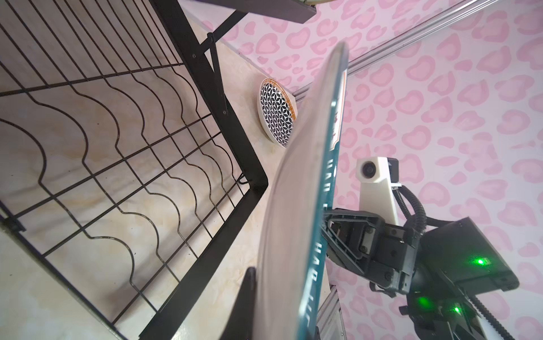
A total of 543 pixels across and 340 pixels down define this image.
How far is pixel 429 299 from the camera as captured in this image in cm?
24.1

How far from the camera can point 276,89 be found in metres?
0.587

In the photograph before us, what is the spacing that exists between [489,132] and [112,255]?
853mm

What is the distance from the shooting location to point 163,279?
25.2 cm

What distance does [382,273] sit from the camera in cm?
19.5

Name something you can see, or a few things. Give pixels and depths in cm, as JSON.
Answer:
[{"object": "black-and-white geometric plate", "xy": [275, 113], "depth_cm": 59.2}]

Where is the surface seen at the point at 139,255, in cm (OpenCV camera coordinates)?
(-15.5, 10.0, 23.5)

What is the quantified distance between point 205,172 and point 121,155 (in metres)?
0.124

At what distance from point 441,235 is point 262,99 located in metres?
0.462

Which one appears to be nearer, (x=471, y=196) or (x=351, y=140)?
(x=471, y=196)

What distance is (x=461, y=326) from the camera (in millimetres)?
222

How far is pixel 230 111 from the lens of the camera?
338 mm

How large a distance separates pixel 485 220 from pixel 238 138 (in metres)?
0.693

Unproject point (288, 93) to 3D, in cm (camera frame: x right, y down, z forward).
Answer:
(8.7, -27.3, 72.9)

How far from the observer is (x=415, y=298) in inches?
9.83

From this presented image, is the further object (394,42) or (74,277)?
(394,42)

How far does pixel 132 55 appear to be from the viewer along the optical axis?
265mm

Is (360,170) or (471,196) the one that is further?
(471,196)
